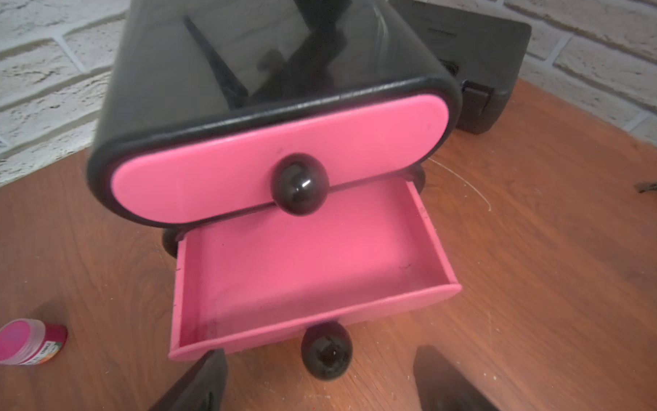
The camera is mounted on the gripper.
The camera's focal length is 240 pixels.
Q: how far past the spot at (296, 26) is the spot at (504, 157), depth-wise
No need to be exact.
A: by 19 cm
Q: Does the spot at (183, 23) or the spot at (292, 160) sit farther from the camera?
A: The spot at (183, 23) is further away.
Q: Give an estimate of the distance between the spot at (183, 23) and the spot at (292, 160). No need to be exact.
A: Around 11 cm, point to point.
